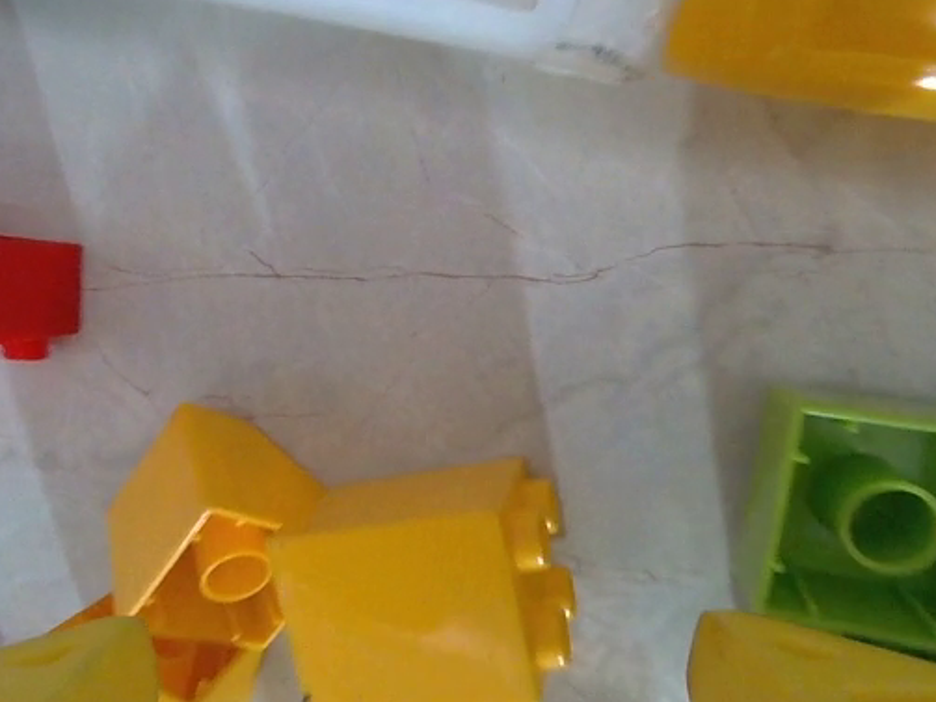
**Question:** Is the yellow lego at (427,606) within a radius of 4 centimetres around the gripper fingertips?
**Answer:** yes

